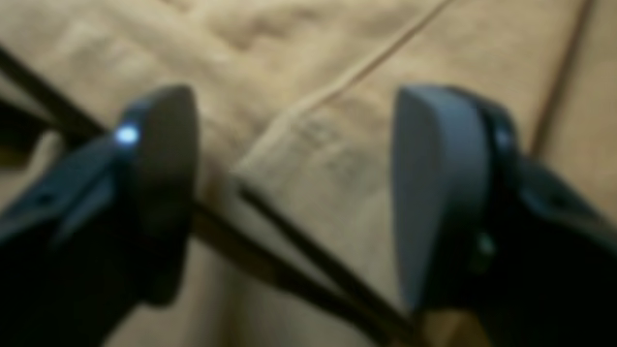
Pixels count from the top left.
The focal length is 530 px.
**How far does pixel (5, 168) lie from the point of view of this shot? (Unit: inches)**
about 6in

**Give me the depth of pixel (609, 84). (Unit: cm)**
about 14cm

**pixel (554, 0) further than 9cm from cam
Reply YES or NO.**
YES

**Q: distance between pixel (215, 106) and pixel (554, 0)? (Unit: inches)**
about 4in

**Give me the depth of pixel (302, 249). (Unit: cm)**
about 12cm

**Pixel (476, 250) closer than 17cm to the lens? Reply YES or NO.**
YES

